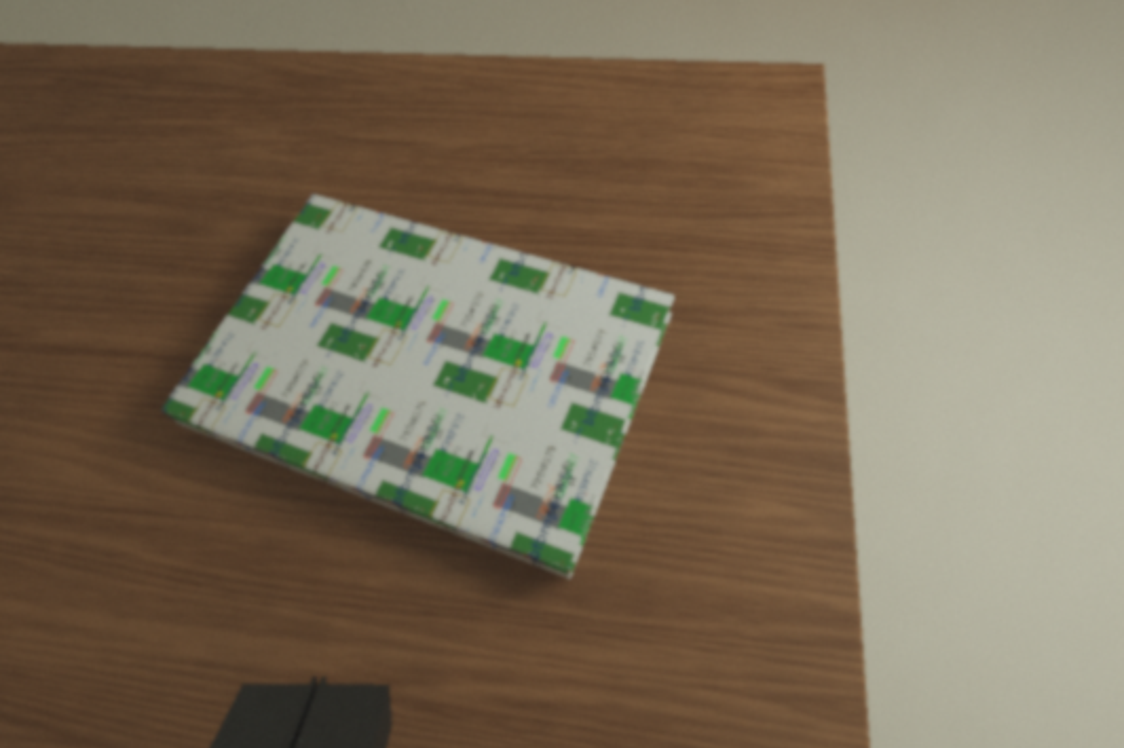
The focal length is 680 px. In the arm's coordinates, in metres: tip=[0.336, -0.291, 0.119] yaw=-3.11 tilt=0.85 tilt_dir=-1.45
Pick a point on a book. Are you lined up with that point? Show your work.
Book: pixel (432, 377)
Where the gripper would land if it went straight down: (489, 725)
Gap right in the image ≈ -0.038 m
Gap up in the image ≈ 0.173 m
Image right, in the arm's axes = (cos(yaw), sin(yaw)) = (cos(-3.11), sin(-3.11)) = (-1.000, -0.032)
Image up, in the arm's axes = (-sin(yaw), cos(yaw)) = (0.032, -1.000)
Move = gap right · image right + gap up · image up = -0.038 · (-1.000, -0.032) + 0.173 · (0.032, -1.000) = (0.044, -0.172) m
New position = tip + move = (0.336, -0.291) + (0.044, -0.172) = (0.380, -0.463) m
Length of the move = √(0.044² + (-0.172)²) = 0.178 m
Lined up (within 0.02 m)? 0.178 ≥ 0.02, so no
